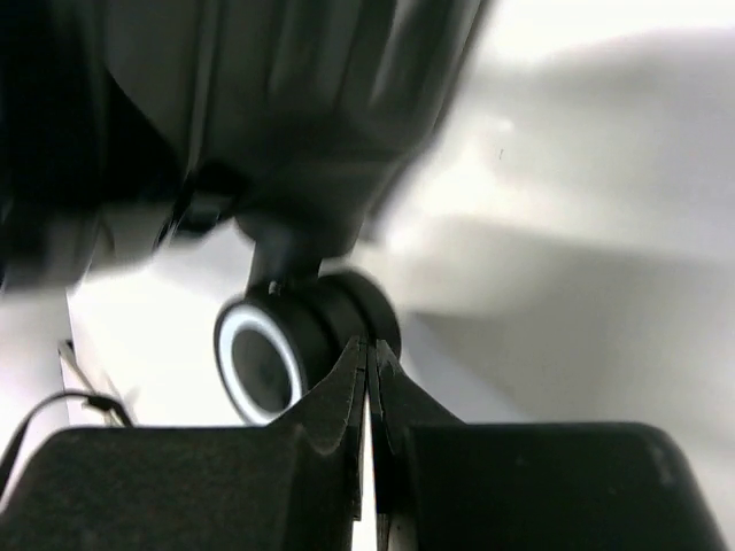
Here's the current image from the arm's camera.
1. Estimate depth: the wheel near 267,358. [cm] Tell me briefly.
The wheel near 267,358 sits 15.0cm from the camera.
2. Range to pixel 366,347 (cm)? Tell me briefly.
Pixel 366,347 has a depth from the camera of 13.4cm.
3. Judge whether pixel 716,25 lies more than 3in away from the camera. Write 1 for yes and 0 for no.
1
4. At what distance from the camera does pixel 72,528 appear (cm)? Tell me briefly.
Looking through the camera, pixel 72,528 is about 2.9cm away.
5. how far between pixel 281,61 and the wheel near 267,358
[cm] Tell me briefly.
distance from pixel 281,61 to the wheel near 267,358 is roughly 9.0cm
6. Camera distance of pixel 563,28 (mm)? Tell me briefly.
Pixel 563,28 lies at roughly 110mm from the camera.
